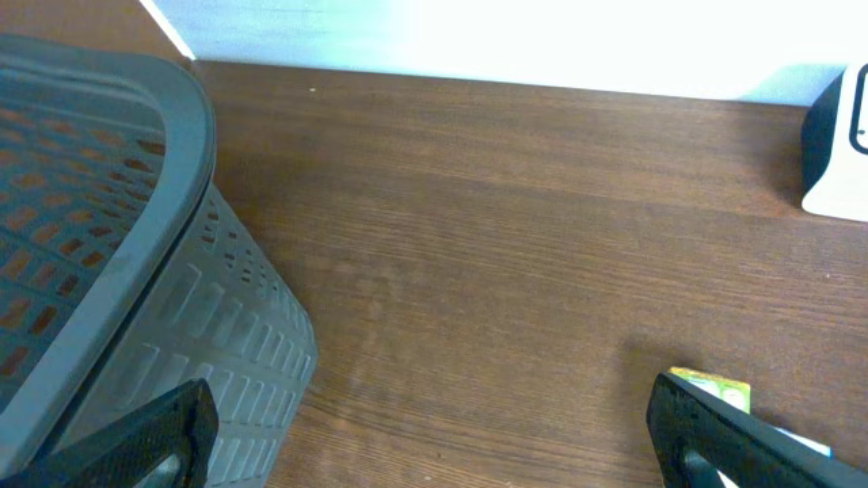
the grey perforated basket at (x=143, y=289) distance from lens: 15.0cm
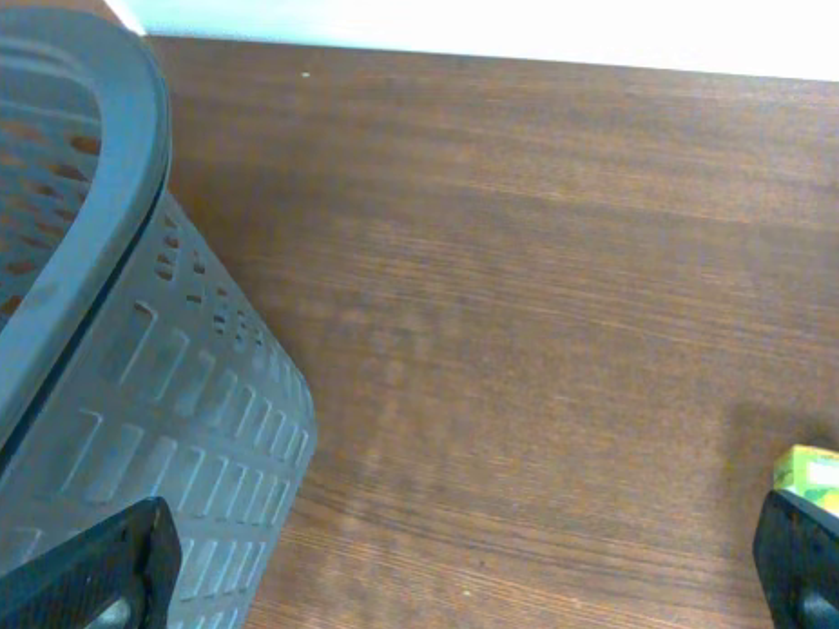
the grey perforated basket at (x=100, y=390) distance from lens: 17.6cm
